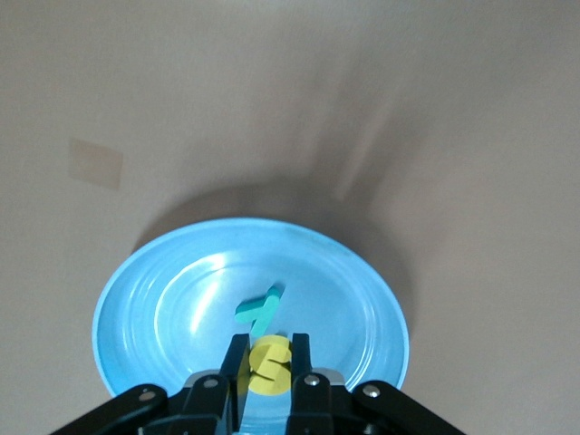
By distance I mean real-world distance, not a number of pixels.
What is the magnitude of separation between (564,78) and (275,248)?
178 millimetres

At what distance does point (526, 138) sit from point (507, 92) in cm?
2.9

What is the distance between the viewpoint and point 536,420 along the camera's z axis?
0.273 m

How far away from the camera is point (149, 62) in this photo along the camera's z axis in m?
0.180

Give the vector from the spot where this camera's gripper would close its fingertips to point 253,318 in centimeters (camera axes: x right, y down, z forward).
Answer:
(-1.5, 0.0, 6.0)

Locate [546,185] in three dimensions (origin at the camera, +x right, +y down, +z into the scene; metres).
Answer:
(0.147, -0.021, 0.202)

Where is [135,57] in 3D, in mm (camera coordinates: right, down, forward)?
(-81, -84, 179)

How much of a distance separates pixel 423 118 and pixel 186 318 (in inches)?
7.51

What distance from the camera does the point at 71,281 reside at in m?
0.230

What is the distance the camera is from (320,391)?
0.367ft

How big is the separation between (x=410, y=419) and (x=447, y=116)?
153mm

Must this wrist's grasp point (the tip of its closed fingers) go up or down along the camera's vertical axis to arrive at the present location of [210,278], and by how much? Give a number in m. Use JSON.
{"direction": "up", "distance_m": 0.026}

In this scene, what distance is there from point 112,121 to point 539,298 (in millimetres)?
286

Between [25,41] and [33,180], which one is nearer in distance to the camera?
[25,41]

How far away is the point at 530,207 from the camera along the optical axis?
20.7 centimetres

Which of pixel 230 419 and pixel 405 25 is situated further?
pixel 405 25

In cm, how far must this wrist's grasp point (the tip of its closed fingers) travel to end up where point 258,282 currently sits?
6.3

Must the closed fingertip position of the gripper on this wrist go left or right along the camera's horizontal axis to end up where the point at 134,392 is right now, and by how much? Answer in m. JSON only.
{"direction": "left", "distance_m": 0.039}

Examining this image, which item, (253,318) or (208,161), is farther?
(253,318)

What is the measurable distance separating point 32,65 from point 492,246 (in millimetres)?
279

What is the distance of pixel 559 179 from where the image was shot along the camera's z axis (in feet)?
0.658

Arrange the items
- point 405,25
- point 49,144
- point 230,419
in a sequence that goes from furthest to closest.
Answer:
point 49,144 → point 405,25 → point 230,419

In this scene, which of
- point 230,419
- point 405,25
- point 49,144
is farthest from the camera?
point 49,144

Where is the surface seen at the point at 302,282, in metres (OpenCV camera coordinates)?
(0.006, 0.038, 0.220)

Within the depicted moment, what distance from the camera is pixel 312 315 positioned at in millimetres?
230

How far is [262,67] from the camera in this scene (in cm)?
18.0

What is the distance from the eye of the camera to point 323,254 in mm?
207
